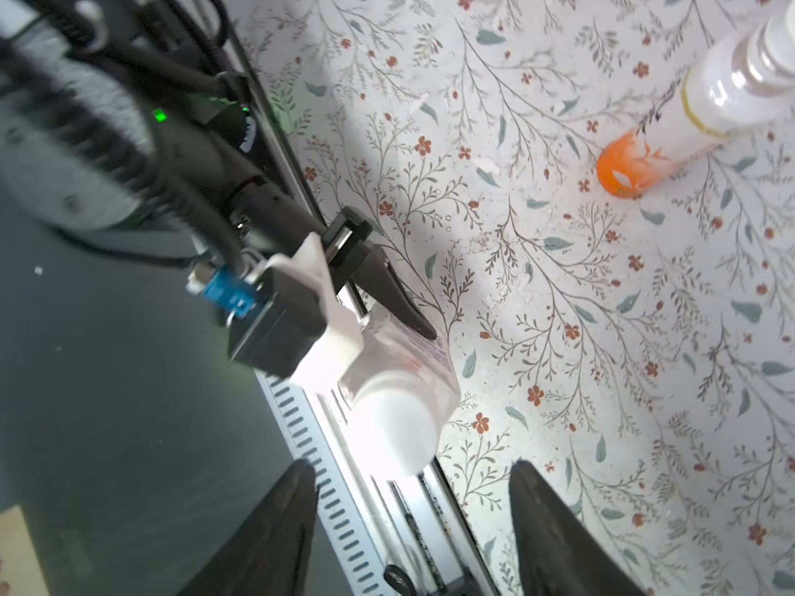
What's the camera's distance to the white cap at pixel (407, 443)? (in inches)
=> That's 6.8 in.
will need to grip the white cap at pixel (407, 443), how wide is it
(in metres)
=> Approximately 0.047 m.
